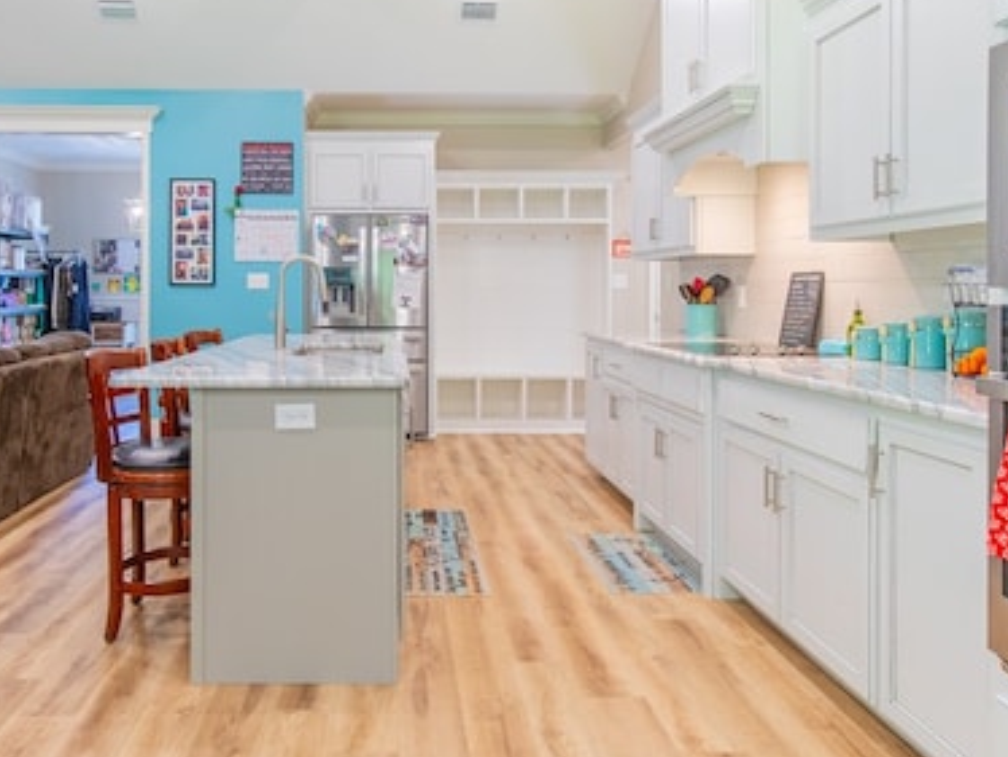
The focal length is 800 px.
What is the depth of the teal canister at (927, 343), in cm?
240.5
